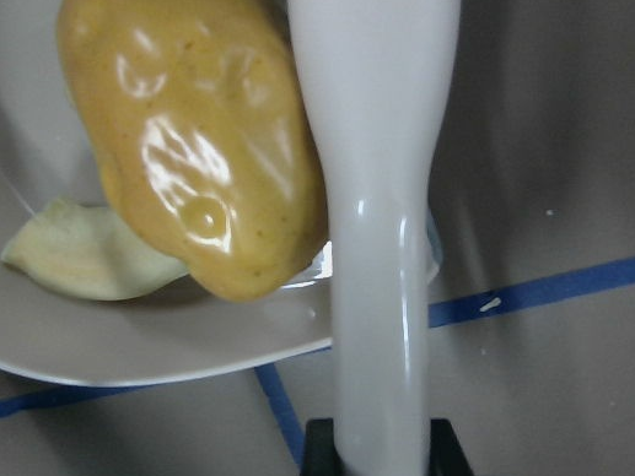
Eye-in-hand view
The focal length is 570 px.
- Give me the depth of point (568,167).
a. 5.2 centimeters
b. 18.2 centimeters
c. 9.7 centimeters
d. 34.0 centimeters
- b. 18.2 centimeters
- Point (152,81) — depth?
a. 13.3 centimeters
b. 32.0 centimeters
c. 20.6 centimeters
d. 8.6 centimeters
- a. 13.3 centimeters
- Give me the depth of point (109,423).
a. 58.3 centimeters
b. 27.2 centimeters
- b. 27.2 centimeters
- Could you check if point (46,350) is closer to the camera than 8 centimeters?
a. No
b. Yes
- a. No
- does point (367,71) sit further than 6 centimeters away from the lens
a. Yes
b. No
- a. Yes
